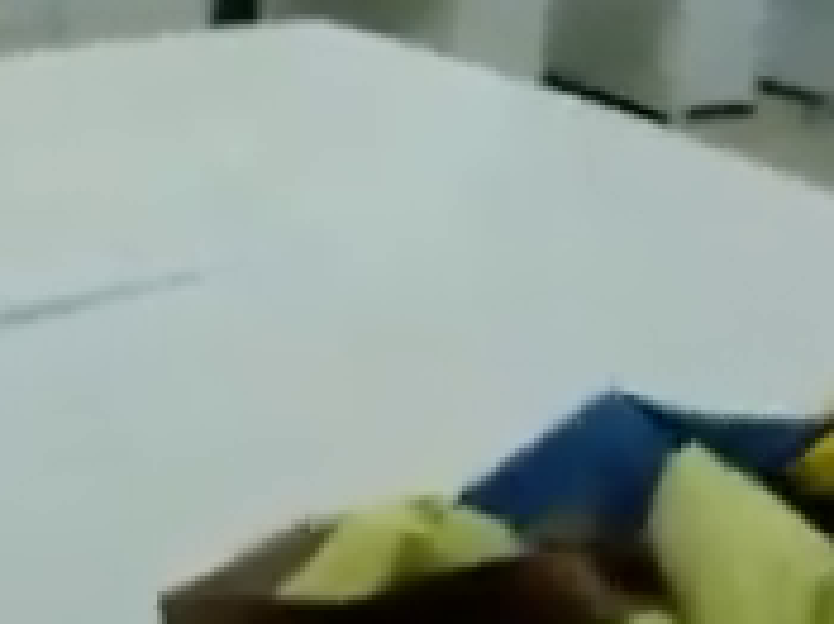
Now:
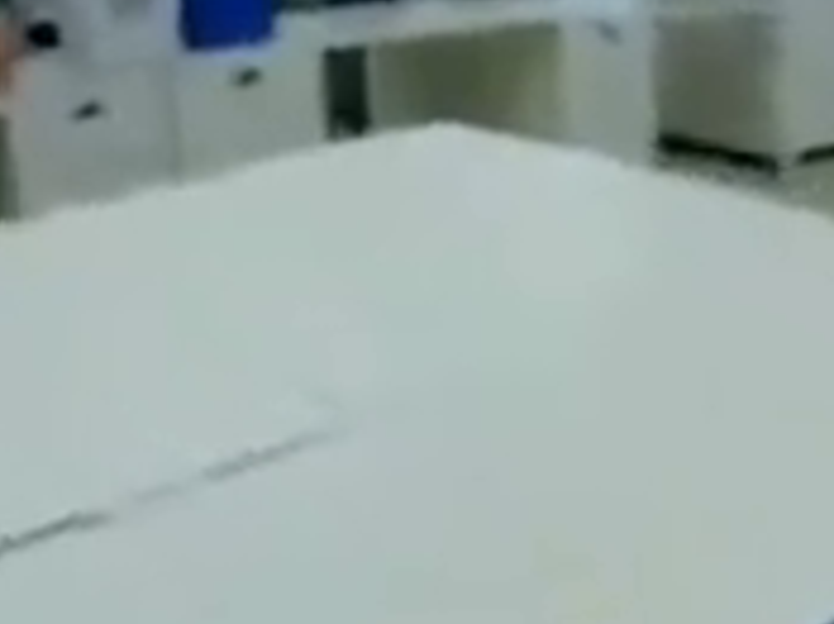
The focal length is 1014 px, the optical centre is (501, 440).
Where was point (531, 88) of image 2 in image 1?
[422, 12]
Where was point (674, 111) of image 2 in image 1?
[565, 52]
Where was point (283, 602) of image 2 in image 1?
[71, 447]
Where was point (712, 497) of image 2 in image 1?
[550, 380]
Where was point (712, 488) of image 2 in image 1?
[551, 370]
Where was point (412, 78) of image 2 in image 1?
out of view
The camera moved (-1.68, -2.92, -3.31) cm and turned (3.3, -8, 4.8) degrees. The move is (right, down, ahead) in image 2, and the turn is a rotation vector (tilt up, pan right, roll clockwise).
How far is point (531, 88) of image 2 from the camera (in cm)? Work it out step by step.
Match in image 1: (422, 12)
Lens distortion: too large to triangulate
Depth ≈ 294.7 cm
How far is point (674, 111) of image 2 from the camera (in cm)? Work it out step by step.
Match in image 1: (565, 52)
Lens distortion: too large to triangulate
Depth ≈ 414.8 cm
